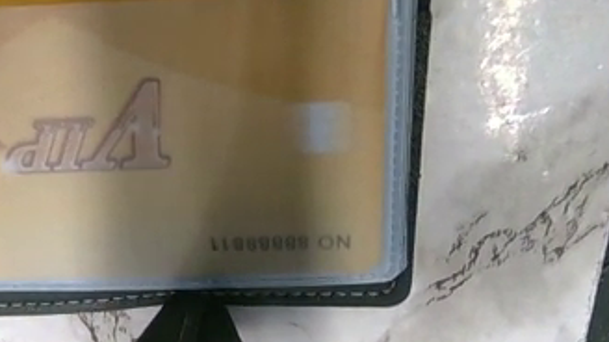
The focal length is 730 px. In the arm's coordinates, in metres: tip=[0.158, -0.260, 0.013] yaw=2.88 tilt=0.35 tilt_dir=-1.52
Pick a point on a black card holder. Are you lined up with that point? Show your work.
Black card holder: pixel (277, 298)
Where the gripper would land: (196, 313)
Gap right in the picture ≈ 0.017 m
Gap up in the picture ≈ 0.011 m
Picture right, in the arm's axes = (cos(yaw), sin(yaw)) = (cos(2.88), sin(2.88)) = (-0.966, 0.259)
Picture up, in the arm's axes = (-sin(yaw), cos(yaw)) = (-0.259, -0.966)
Move = gap right × picture right + gap up × picture up = 0.017 × (-0.966, 0.259) + 0.011 × (-0.259, -0.966) = (-0.019, -0.006) m
New position = tip + move = (0.158, -0.260) + (-0.019, -0.006) = (0.139, -0.266) m
Distance to move = √((-0.019)² + (-0.006)²) = 0.01992 m
Lined up (within 0.02 m)? 0.01992 < 0.02, so yes
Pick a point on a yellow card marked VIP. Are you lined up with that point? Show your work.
Yellow card marked VIP: pixel (110, 119)
Where the gripper would land: (196, 313)
Gap right in the picture ≈ -0.012 m
Gap up in the picture ≈ 0.048 m
Picture right, in the arm's axes = (cos(yaw), sin(yaw)) = (cos(2.88), sin(2.88)) = (-0.966, 0.259)
Picture up, in the arm's axes = (-sin(yaw), cos(yaw)) = (-0.259, -0.966)
Move = gap right × picture right + gap up × picture up = -0.012 × (-0.966, 0.259) + 0.048 × (-0.259, -0.966) = (-0.001, -0.049) m
New position = tip + move = (0.158, -0.260) + (-0.001, -0.049) = (0.157, -0.309) m
Distance to move = √((-0.001)² + (-0.049)²) = 0.049 m
Lined up (within 0.02 m)? 0.049 ≥ 0.02, so no
